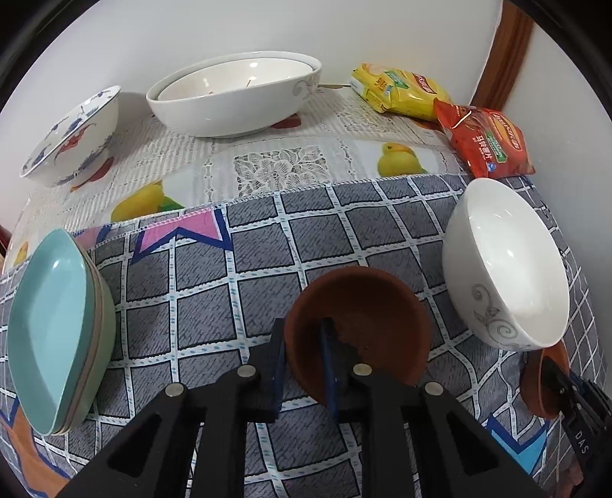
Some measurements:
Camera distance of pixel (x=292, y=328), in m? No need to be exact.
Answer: 0.10 metres
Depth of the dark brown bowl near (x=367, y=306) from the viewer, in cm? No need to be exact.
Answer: 12 centimetres
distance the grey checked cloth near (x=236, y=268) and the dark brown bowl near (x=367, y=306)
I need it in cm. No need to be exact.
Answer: 8 centimetres
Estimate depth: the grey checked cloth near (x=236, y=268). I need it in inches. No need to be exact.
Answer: 6 inches
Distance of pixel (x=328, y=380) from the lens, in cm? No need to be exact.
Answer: 8 centimetres
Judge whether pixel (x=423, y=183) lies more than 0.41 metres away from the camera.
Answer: No
